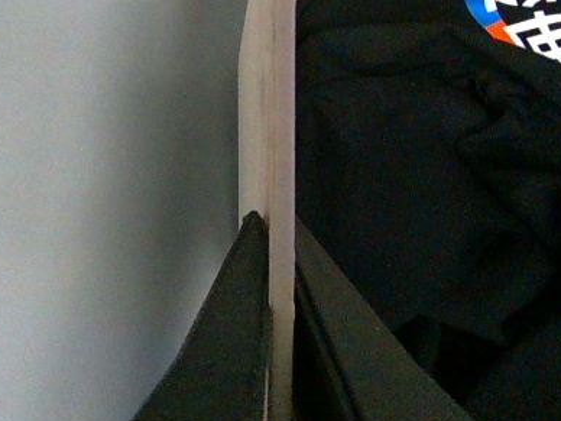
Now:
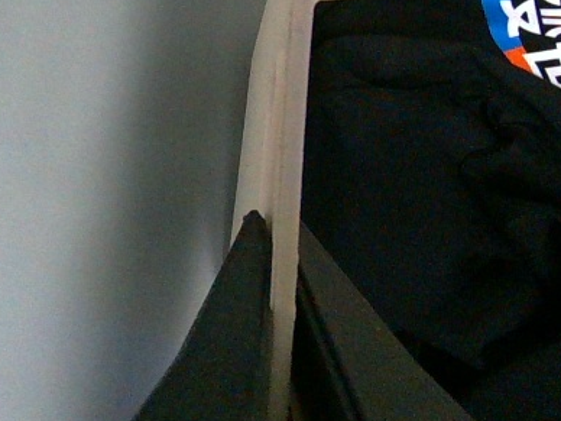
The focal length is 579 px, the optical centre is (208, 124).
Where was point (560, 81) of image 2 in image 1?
[543, 49]
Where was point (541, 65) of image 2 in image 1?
[522, 36]
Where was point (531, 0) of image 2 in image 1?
out of view
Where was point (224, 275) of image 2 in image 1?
on the gripper
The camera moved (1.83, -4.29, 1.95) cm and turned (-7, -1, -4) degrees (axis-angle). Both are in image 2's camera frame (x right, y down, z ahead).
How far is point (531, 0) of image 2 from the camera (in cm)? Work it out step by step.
Match in image 1: out of view, so can't triangulate
Estimated depth ≈ 25.6 cm
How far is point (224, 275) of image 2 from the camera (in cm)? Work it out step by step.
Match in image 1: it moves with the camera, so can't triangulate
Estimated depth ≈ 7.9 cm
